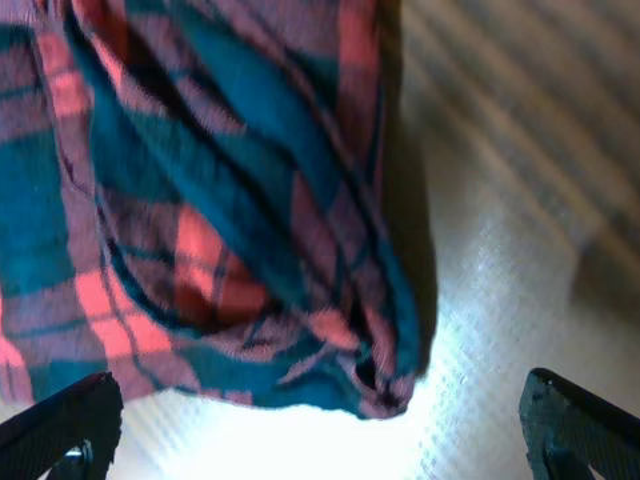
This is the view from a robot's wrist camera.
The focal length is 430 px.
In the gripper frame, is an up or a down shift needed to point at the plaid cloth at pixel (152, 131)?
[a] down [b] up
b
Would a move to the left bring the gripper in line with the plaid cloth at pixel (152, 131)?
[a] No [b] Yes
b
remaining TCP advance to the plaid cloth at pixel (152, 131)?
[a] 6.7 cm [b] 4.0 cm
b
